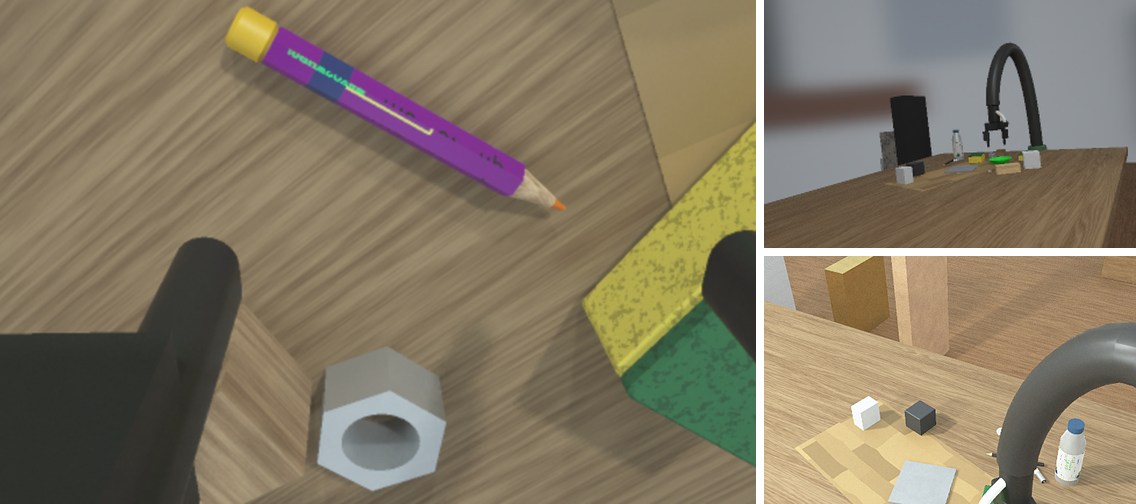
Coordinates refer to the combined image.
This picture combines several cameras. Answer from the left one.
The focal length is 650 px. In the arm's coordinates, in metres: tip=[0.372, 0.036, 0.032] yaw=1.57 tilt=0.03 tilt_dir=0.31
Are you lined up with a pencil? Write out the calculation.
Pencil: at (383, 106)
Spot straight below the gripper: (434, 139)
Gap right in the image: about -0.012 m
Gap up in the image: about 0.008 m
Image right, in the arm's axes = (cos(yaw), sin(yaw)) = (cos(1.57), sin(1.57)) = (0.001, 1.000)
Image up, in the arm's axes = (-sin(yaw), cos(yaw)) = (-1.000, 0.001)
Move = gap right * image right + gap up * image up = -0.012 * (0.001, 1.000) + 0.008 * (-1.000, 0.001) = (-0.008, -0.012) m
Target = tip + move = (0.372, 0.036) + (-0.008, -0.012) = (0.364, 0.024) m
Length of the move = sqrt((-0.008)^2 + (-0.012)^2) = 0.014 m
Lined up (within 0.02 m)? 0.014 < 0.02, so yes
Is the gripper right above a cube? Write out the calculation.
Cube: at (253, 421)
Spot straight below the gripper: (434, 139)
Gap right in the image: about -0.042 m
Gap up in the image: about -0.059 m
Image right, in the arm's axes = (cos(yaw), sin(yaw)) = (cos(1.57), sin(1.57)) = (0.001, 1.000)
Image up, in the arm's axes = (-sin(yaw), cos(yaw)) = (-1.000, 0.001)
Move = gap right * image right + gap up * image up = -0.042 * (0.001, 1.000) + (-0.059) * (-1.000, 0.001) = (0.059, -0.042) m
Target = tip + move = (0.372, 0.036) + (0.059, -0.042) = (0.431, -0.006) m
Length of the move = sqrt(0.059^2 + (-0.042)^2) = 0.072 m
Lined up (within 0.02 m)? 0.072 >= 0.02, so no
